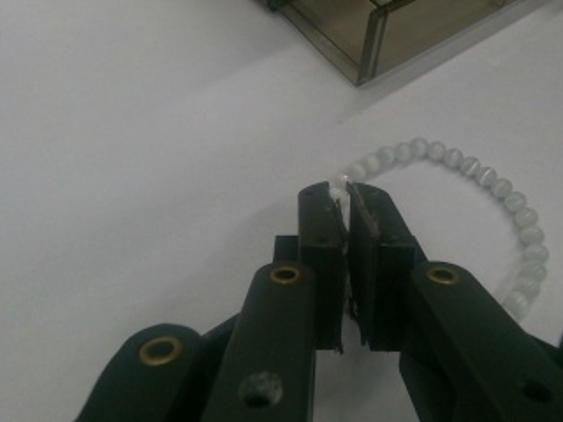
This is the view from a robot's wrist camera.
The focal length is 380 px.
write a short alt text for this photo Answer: a dark gripper closes on a pale beaded bracelet on a white surface, with a see-through box nearby.
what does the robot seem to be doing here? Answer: it seems to be picking up or putting down a beaded bracelet, perhaps to do with the clear box nearby.
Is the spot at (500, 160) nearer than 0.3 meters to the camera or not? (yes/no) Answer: Yes
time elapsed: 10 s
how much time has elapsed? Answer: 10 seconds
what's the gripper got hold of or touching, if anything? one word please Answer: bracelet
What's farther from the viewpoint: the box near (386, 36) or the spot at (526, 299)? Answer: The box near (386, 36)
